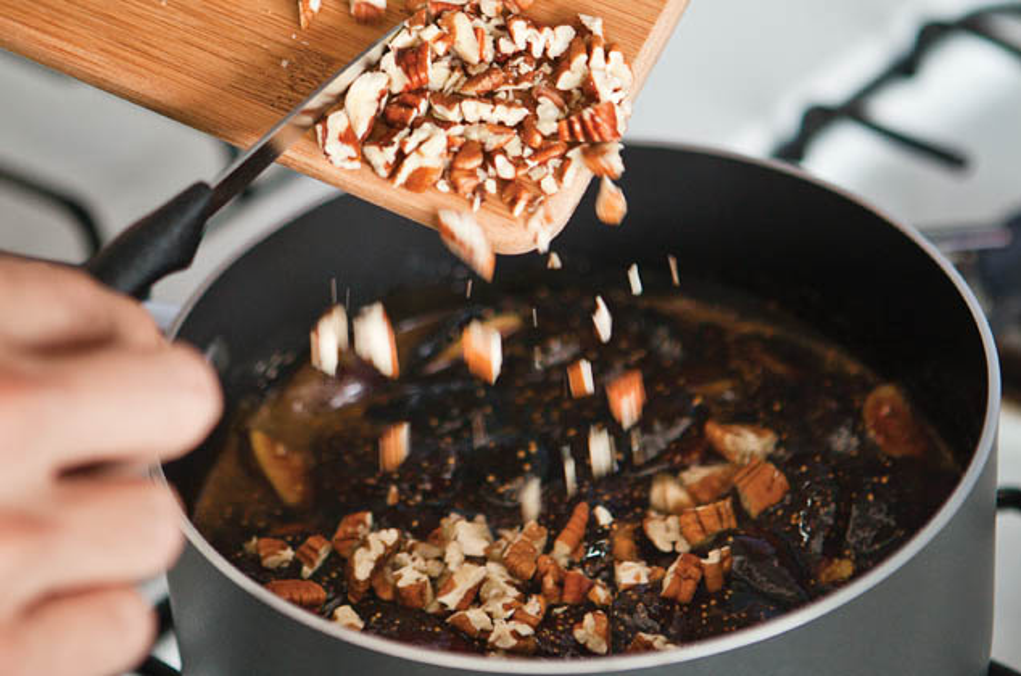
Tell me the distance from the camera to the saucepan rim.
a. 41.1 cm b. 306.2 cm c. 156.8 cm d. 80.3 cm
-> a
